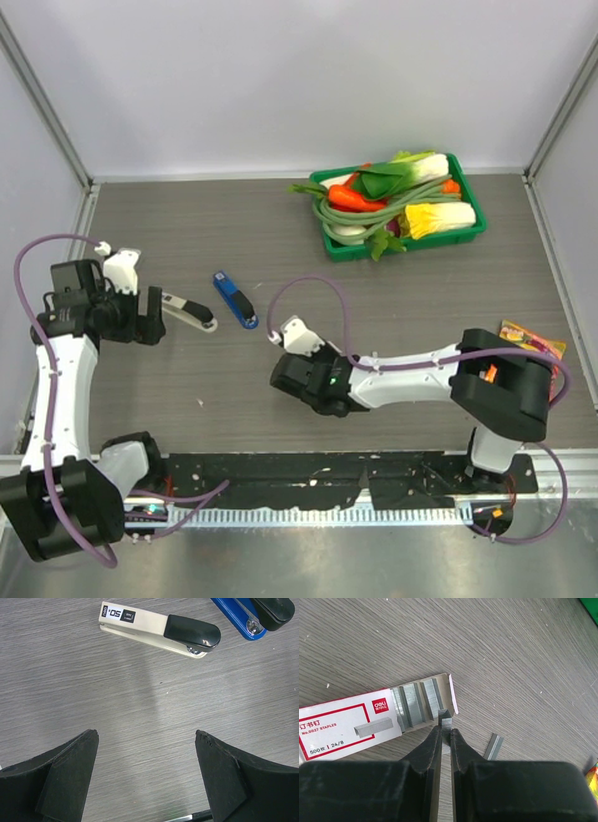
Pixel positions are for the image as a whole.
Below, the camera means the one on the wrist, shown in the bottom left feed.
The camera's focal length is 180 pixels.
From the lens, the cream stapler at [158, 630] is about 20.8 cm away.
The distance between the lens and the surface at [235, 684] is 27.7 cm.
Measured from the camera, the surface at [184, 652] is 25.6 cm away.
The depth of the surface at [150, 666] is 26.3 cm.
